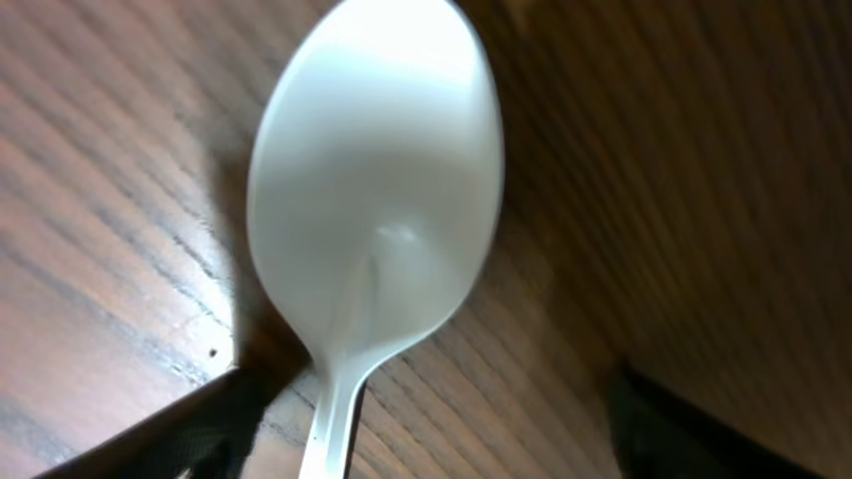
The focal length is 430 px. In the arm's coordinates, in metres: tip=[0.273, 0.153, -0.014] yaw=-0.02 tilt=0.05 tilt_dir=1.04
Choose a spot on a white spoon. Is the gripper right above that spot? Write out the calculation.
White spoon: pixel (377, 173)
Going straight down, the gripper lands at: (424, 393)
Gap right in the image ≈ -0.007 m
Gap up in the image ≈ 0.052 m
Image right, in the arm's axes = (cos(yaw), sin(yaw)) = (cos(-0.02), sin(-0.02)) = (1.000, -0.020)
Image up, in the arm's axes = (-sin(yaw), cos(yaw)) = (0.020, 1.000)
Move = gap right × image right + gap up × image up = -0.007 × (1.000, -0.020) + 0.052 × (0.020, 1.000) = (-0.006, 0.052) m
Target = tip + move = (0.273, 0.153) + (-0.006, 0.052) = (0.267, 0.205) m
Length of the move = √((-0.006)² + 0.052²) = 0.052 m
Lined up (within 0.02 m)? 0.052 ≥ 0.02, so no
